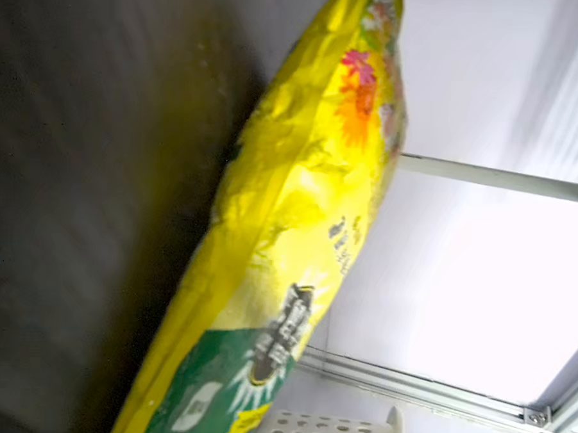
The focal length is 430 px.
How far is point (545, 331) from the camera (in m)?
0.60
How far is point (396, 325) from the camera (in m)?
0.68
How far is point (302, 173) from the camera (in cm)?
9.8
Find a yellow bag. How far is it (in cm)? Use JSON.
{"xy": [306, 175], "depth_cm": 9.9}
